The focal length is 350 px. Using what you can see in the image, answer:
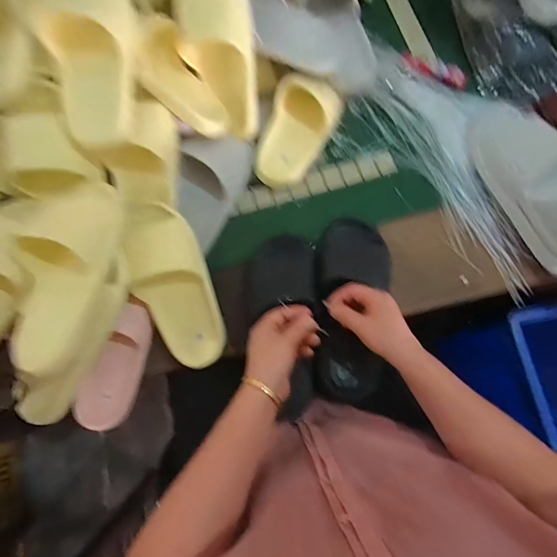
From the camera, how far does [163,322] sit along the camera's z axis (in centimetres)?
49.9

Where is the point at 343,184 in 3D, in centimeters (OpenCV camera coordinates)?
(11.1, -16.1, 60.4)

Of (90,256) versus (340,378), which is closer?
(90,256)

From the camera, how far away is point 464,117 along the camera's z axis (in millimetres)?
584

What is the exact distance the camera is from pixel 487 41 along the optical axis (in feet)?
2.018

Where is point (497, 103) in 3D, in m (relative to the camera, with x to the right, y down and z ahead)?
(0.360, -0.288, 0.581)

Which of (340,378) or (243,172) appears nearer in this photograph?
(340,378)

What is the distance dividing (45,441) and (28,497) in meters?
0.146

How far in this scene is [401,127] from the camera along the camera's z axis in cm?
60.0

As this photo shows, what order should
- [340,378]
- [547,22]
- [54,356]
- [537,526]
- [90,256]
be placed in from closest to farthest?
[537,526]
[54,356]
[90,256]
[340,378]
[547,22]

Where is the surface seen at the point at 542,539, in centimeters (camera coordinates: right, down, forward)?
(19.7, 19.5, 26.3)

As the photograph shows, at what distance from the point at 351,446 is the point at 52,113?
0.559 metres

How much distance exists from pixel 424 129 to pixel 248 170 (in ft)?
0.997

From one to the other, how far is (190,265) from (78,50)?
306mm

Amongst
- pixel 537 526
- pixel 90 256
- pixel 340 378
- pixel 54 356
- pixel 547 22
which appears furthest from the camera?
pixel 547 22

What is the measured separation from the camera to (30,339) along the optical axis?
15.15 inches

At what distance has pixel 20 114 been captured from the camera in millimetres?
461

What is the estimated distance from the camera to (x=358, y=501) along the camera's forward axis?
0.312 meters

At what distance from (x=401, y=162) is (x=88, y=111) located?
47.5 centimetres

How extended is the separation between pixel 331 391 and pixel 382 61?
55.5 centimetres

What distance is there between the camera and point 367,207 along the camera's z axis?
22.83 inches

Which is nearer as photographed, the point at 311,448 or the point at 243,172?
the point at 311,448

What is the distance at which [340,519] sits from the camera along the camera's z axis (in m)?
0.288
